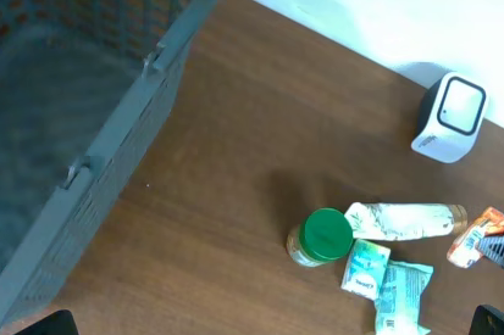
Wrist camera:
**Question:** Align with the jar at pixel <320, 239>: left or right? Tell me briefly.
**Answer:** Should be right.

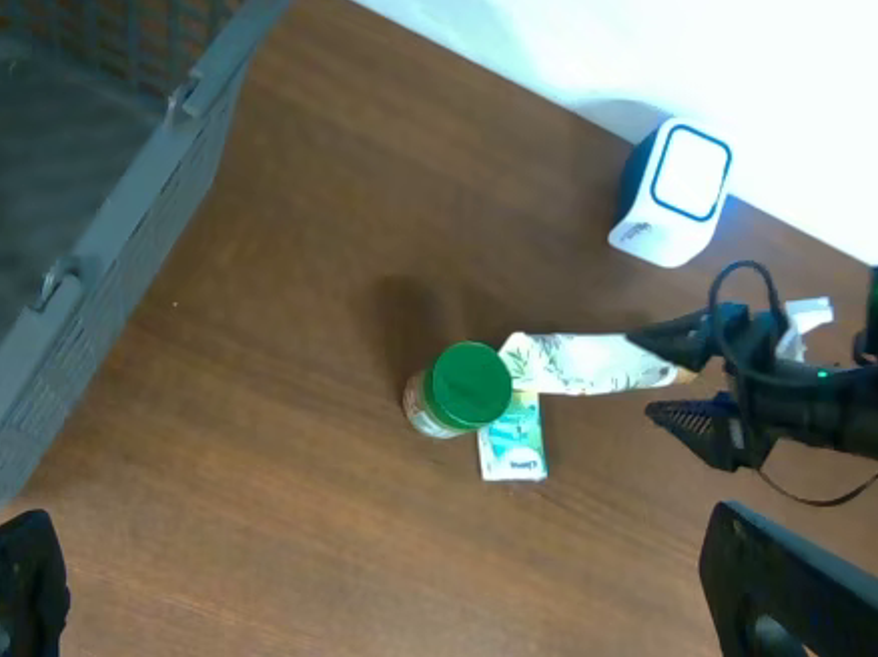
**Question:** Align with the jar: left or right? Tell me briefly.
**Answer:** Should be right.

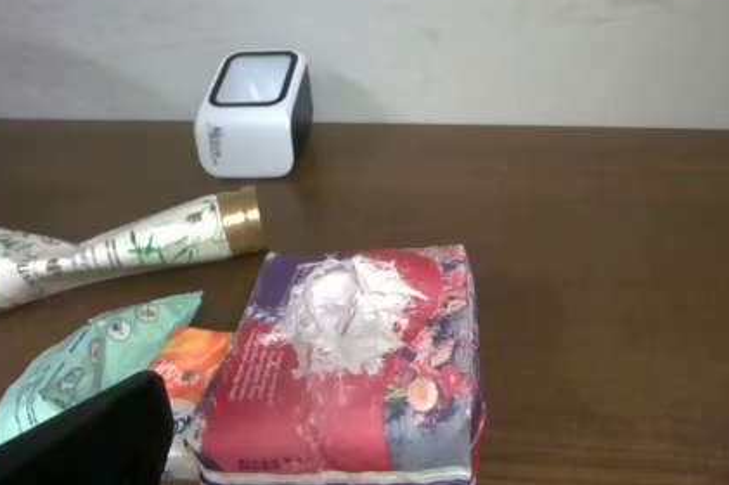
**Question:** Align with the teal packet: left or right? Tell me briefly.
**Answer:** Should be left.

